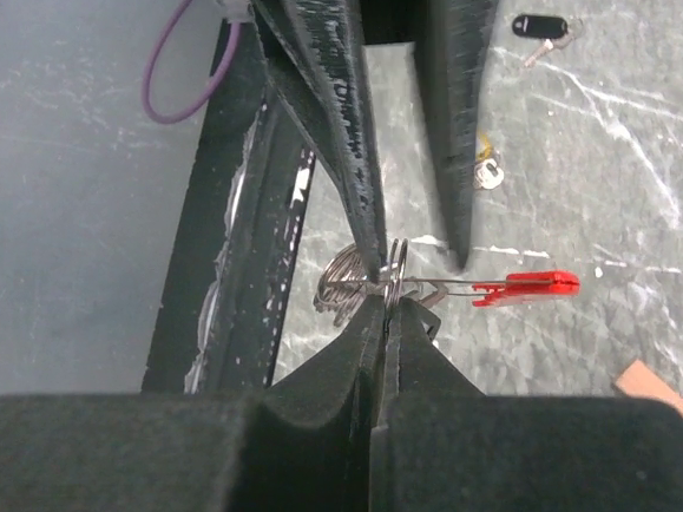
> ok so the spot at (93, 340) and the spot at (448, 227), which one is further away from the camera in this shot
Of the spot at (93, 340) and the spot at (448, 227), the one farther from the camera is the spot at (93, 340).
> Say the depth of the spot at (545, 306). Give it in cm.
Along the camera's viewing axis, the spot at (545, 306) is 39.1 cm out.
> If I drew a straight line from the spot at (153, 378) to the spot at (14, 50), how long would it be (cm)?
Straight-line distance, the spot at (153, 378) to the spot at (14, 50): 41.3 cm.
> Give the 3D distance separating the spot at (448, 227) and the spot at (93, 340). Give it in cm.
The Euclidean distance from the spot at (448, 227) to the spot at (93, 340) measures 47.1 cm.
> What distance separates the spot at (488, 232) from the camera (cm)?
From where the picture was taken, the spot at (488, 232) is about 41.6 cm away.
> hey which is further back, the spot at (681, 211) or the spot at (153, 378)
Between the spot at (681, 211) and the spot at (153, 378), the more distant from the lens is the spot at (153, 378).
